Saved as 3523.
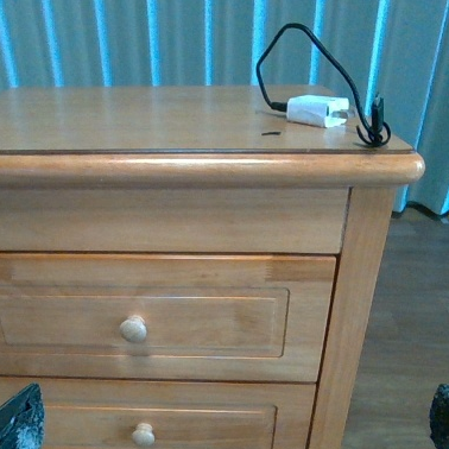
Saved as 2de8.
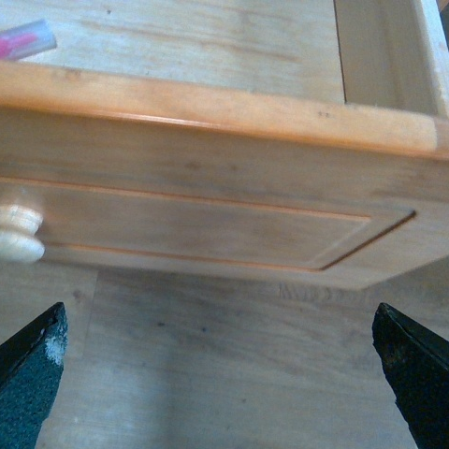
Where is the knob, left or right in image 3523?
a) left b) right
a) left
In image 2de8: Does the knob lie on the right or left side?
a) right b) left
b) left
